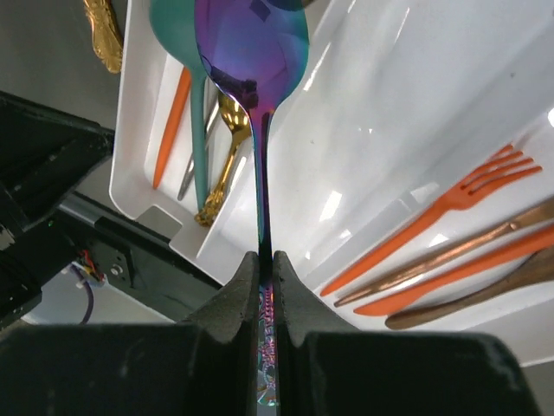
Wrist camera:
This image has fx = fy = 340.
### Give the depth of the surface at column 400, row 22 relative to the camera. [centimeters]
Its depth is about 13.9 centimeters.

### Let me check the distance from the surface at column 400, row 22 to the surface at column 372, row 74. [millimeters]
Around 24 millimeters, point to point.

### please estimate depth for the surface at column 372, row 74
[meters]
The depth is 0.156 meters.

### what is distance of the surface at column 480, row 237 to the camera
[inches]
It's roughly 7.2 inches from the lens.

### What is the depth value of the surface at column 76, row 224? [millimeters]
375 millimeters or so.

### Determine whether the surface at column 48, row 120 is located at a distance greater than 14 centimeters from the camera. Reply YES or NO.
YES.

